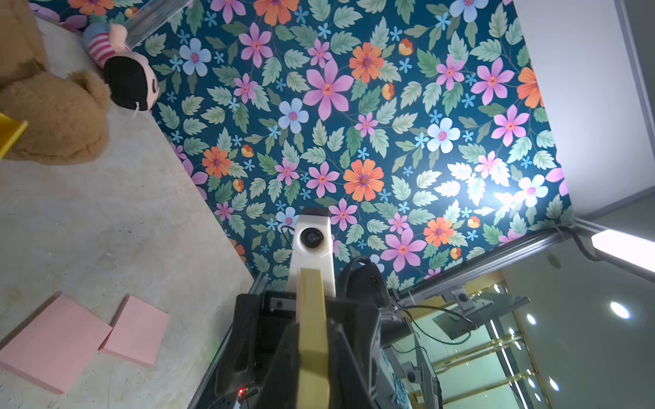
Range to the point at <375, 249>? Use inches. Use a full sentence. Along the camera's viewing axis, the point at <375, 249> is 30 in out.
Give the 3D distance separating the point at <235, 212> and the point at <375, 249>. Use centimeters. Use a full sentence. The actual distance between the point at <235, 212> and the point at <375, 249> is close to 48 cm.
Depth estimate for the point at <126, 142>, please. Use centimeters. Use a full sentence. The point at <126, 142> appears at a camera distance of 51 cm.
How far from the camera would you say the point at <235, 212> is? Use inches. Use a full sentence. The point at <235, 212> has a depth from the camera of 30 in.
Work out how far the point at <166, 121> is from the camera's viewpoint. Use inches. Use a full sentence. The estimated depth of the point at <166, 121> from the camera is 27 in.
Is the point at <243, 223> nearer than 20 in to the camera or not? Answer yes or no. no
